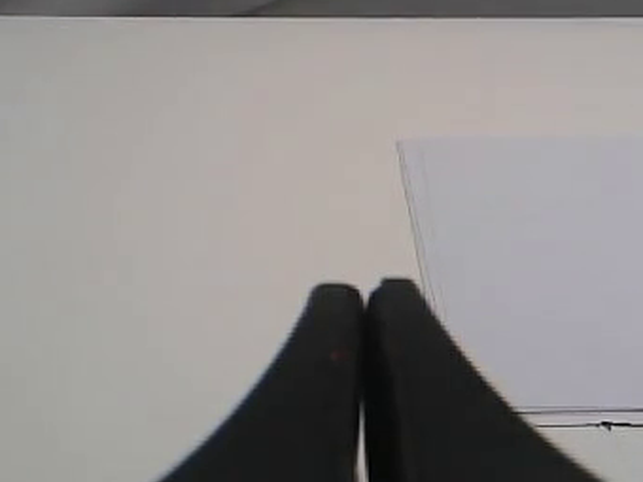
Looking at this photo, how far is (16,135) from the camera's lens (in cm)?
54.2

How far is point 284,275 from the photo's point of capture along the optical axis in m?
0.45

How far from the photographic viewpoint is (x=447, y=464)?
3.02 inches

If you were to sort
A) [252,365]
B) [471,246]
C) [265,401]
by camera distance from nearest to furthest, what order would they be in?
[265,401] → [252,365] → [471,246]

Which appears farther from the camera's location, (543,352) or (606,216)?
(606,216)

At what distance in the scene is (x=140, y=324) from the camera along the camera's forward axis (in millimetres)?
423

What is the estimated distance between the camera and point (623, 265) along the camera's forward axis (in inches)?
17.95

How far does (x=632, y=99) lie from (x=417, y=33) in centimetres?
16.0

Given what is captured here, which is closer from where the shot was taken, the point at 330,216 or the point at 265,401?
the point at 265,401

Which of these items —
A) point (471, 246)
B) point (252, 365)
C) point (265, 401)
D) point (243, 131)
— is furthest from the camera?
point (243, 131)

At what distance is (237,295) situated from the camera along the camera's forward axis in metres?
0.44

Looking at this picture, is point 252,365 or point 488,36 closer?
point 252,365

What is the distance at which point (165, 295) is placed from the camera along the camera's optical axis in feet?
1.43

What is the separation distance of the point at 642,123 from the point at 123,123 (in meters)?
0.31

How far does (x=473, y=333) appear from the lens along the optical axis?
420 mm

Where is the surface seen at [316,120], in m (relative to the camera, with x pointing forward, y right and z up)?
(0.557, -0.003, 0.073)

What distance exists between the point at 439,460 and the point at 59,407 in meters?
0.33

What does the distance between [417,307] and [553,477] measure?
0.119 feet

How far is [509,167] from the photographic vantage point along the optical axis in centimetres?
52.0

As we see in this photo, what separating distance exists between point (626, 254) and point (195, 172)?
231 mm

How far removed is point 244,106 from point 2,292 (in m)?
0.19

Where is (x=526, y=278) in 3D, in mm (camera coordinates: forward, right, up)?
(449, 99, -18)

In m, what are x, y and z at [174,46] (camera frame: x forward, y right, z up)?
(0.635, -0.101, 0.134)
